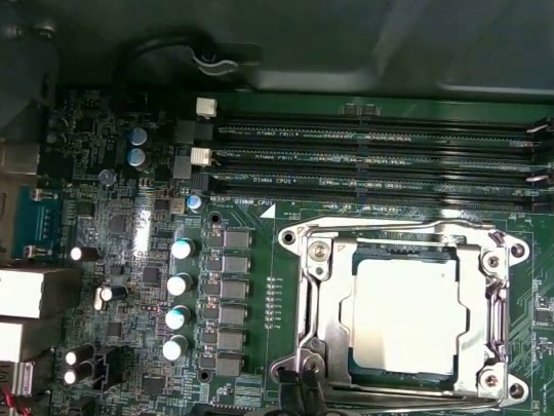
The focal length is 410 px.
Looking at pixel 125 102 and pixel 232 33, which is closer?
pixel 232 33

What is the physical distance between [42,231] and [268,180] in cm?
10.0

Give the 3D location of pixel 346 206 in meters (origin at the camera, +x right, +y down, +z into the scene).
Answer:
(0.029, 0.000, 0.172)

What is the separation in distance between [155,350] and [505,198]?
16.0 cm

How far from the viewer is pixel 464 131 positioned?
17.3 cm

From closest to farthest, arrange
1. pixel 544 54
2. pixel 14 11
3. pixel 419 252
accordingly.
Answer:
pixel 14 11 → pixel 544 54 → pixel 419 252

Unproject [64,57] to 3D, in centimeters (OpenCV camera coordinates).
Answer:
(-8.3, -5.9, 15.2)

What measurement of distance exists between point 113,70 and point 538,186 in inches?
7.11

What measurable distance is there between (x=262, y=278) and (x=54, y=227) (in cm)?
9.3

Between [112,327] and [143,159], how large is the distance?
7.3 cm

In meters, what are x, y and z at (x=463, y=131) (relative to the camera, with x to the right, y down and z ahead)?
(0.079, -0.032, 0.173)

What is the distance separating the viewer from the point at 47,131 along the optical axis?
17.4cm

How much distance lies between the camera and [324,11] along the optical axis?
0.122 meters

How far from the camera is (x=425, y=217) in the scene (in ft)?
0.560

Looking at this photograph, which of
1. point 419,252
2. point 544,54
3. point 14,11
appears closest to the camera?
point 14,11

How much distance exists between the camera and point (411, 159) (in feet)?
0.568

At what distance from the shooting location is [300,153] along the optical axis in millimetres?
174

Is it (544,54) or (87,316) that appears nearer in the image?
(544,54)

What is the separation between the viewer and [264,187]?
0.173m

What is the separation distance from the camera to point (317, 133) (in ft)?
0.574

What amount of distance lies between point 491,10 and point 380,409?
146mm

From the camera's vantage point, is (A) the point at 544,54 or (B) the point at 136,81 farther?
(B) the point at 136,81

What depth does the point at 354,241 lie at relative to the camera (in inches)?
6.50
